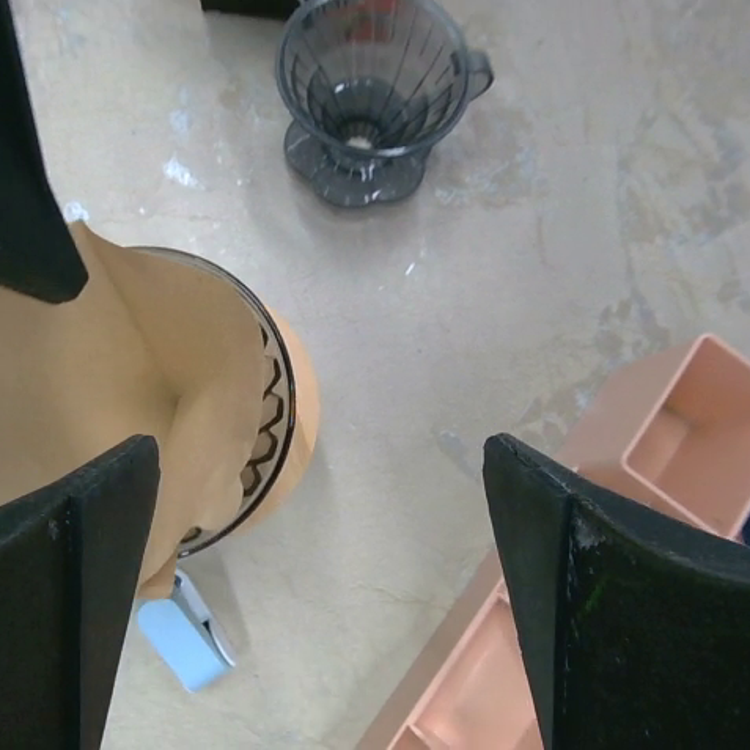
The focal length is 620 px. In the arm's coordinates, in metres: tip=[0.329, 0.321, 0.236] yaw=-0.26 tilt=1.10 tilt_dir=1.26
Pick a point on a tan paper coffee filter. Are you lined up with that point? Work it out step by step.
Tan paper coffee filter: pixel (151, 352)
Going straight down, the gripper lands at: (300, 474)
Offset right in the picture ≈ -0.062 m
Offset up in the picture ≈ 0.048 m
Picture right, in the arm's axes = (cos(yaw), sin(yaw)) = (cos(-0.26), sin(-0.26)) = (0.966, -0.257)
Picture up, in the arm's axes = (-sin(yaw), cos(yaw)) = (0.257, 0.966)
Move = offset right × picture right + offset up × picture up = -0.062 × (0.966, -0.257) + 0.048 × (0.257, 0.966) = (-0.048, 0.062) m
Target = tip + move = (0.329, 0.321) + (-0.048, 0.062) = (0.281, 0.383) m
Length of the move = √((-0.048)² + 0.062²) = 0.078 m
Lined up (within 0.02 m)? 0.078 ≥ 0.02, so no
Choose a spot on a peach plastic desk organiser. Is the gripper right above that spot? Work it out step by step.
Peach plastic desk organiser: pixel (689, 428)
Going straight down, the gripper lands at: (300, 474)
Offset right in the picture ≈ 0.246 m
Offset up in the picture ≈ 0.031 m
Picture right, in the arm's axes = (cos(yaw), sin(yaw)) = (cos(-0.26), sin(-0.26)) = (0.966, -0.257)
Picture up, in the arm's axes = (-sin(yaw), cos(yaw)) = (0.257, 0.966)
Move = offset right × picture right + offset up × picture up = 0.246 × (0.966, -0.257) + 0.031 × (0.257, 0.966) = (0.246, -0.033) m
Target = tip + move = (0.329, 0.321) + (0.246, -0.033) = (0.575, 0.288) m
Length of the move = √(0.246² + (-0.033)²) = 0.248 m
Lined up (within 0.02 m)? 0.248 ≥ 0.02, so no
